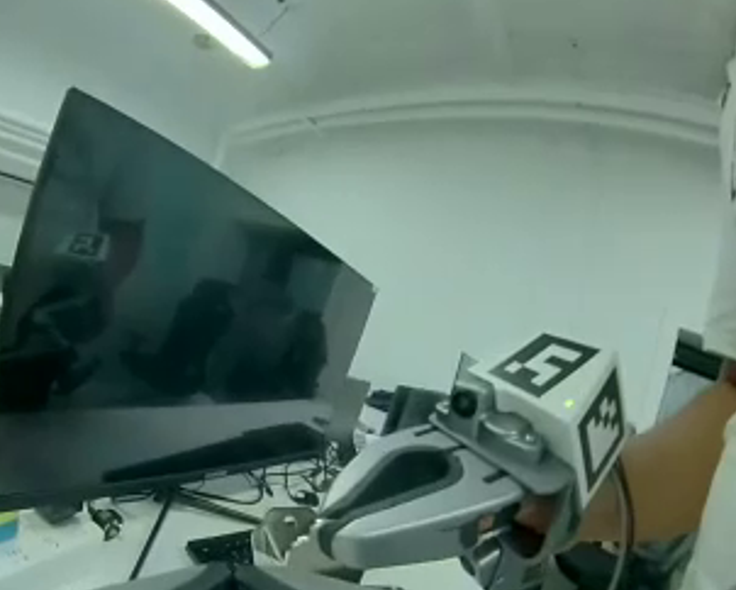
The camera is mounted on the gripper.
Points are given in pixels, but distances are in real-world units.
Query: What is the Euclidean distance between point column 330, row 201 and point column 79, row 264?
Result: Approx. 116.8 in
Query: what depth is point column 79, row 264 at
Result: Approx. 9.1 in
Query: What's the distance to point column 330, row 201 from the camera position?
Result: Approx. 122.2 in
Query: Where along the depth axis is point column 376, row 344, counting from the camera?
Result: Approx. 104.9 in
Query: Is the camera closer to point column 257, row 588 than to point column 264, row 401?
Result: Yes
